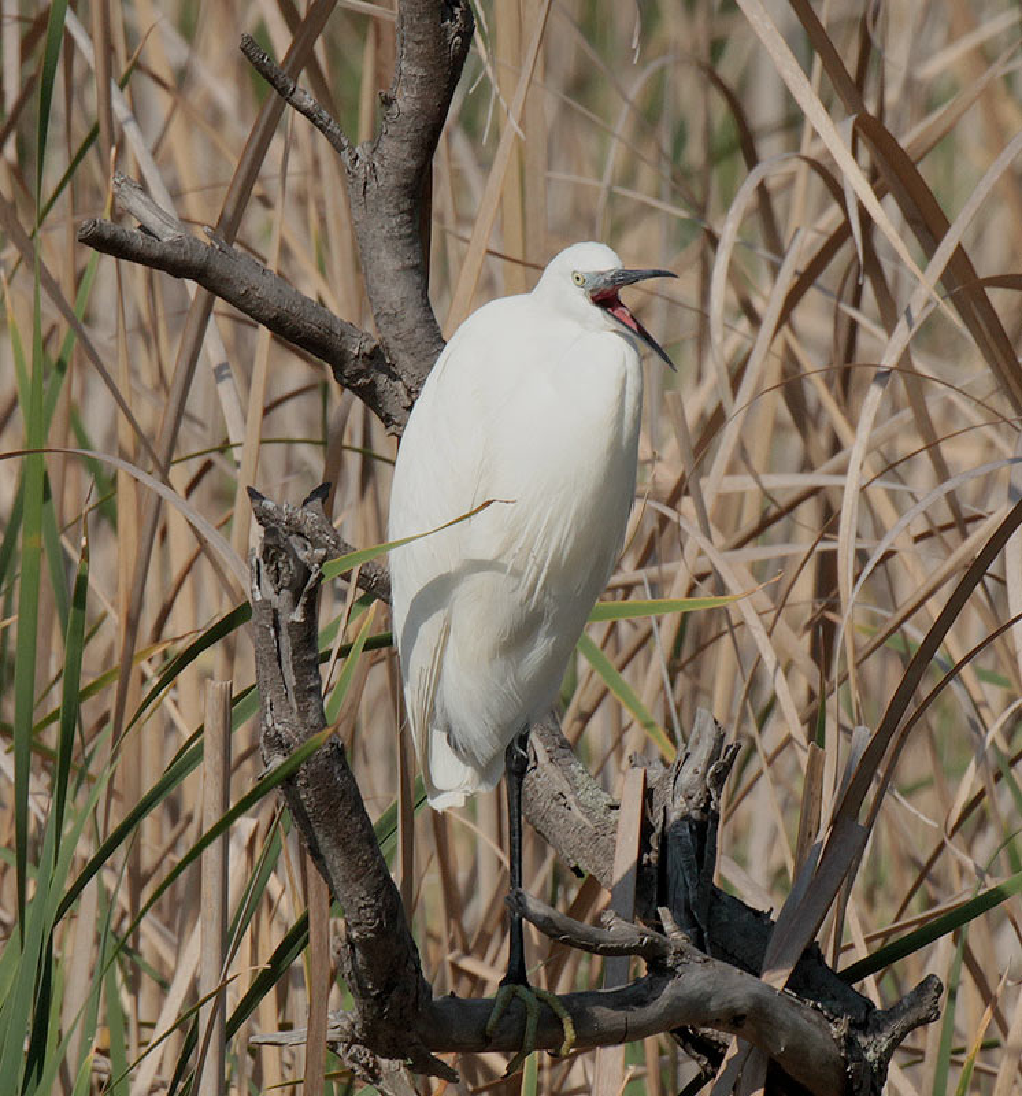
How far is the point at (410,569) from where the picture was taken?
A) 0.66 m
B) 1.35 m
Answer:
B)
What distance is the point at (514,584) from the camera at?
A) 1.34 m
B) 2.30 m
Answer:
A)
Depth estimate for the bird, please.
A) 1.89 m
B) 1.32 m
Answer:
B)
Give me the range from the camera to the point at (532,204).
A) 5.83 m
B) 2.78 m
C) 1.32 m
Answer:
C)
